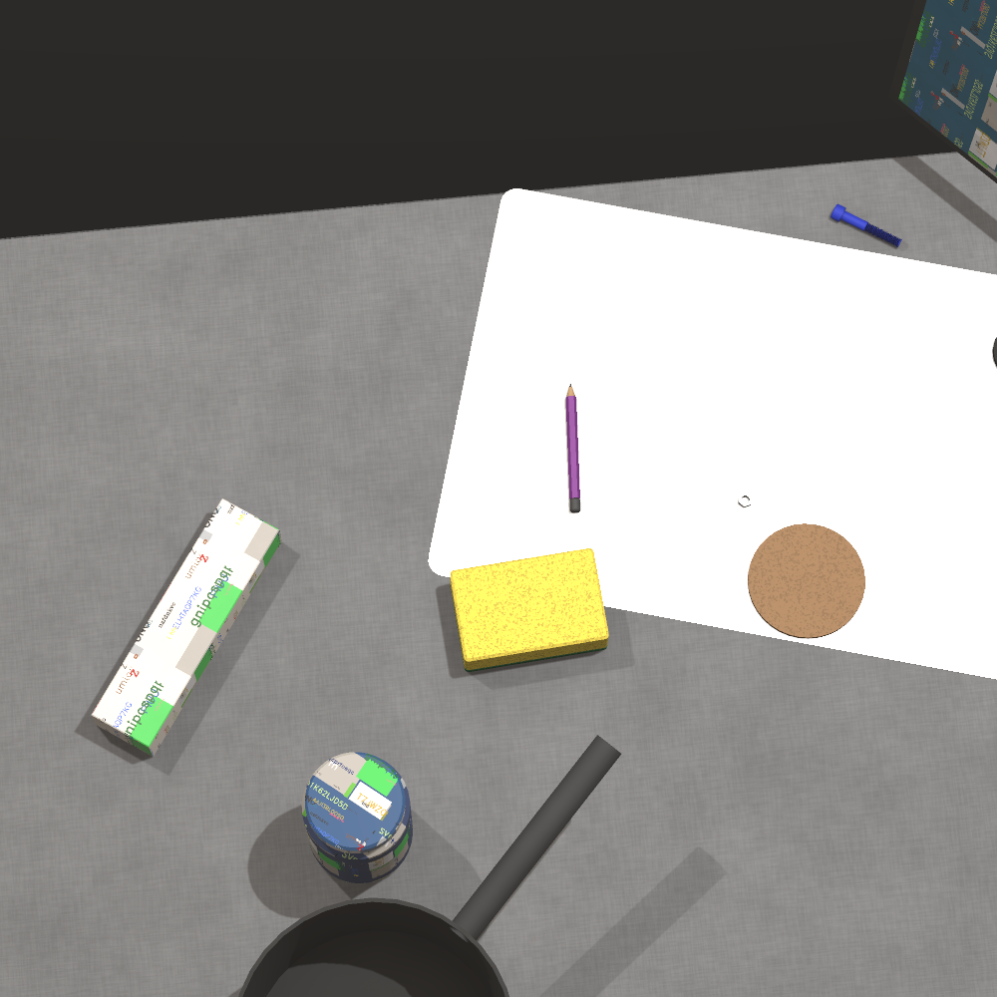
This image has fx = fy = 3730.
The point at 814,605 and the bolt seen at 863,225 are 30 centimetres apart.
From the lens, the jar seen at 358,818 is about 264 centimetres away.
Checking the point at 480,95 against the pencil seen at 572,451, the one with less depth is the pencil seen at 572,451.
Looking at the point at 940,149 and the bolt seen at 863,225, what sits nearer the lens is the bolt seen at 863,225.
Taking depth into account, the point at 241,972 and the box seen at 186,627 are 26 centimetres apart.
